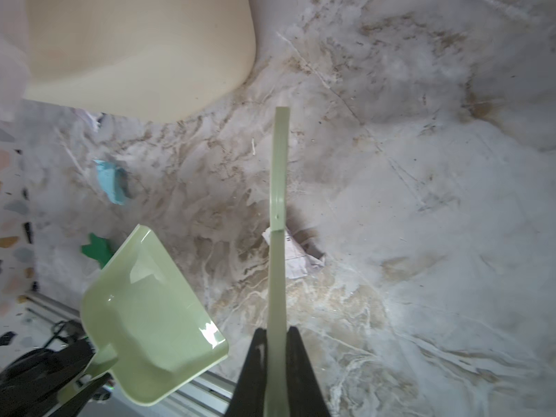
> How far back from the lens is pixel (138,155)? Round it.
Around 37cm.
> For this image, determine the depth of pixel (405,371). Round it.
Somewhere near 24cm.
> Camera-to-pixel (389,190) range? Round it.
Looks like 23cm.
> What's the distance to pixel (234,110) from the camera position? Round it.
29cm from the camera.
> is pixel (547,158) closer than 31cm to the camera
Yes.
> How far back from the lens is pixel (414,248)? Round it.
22cm.
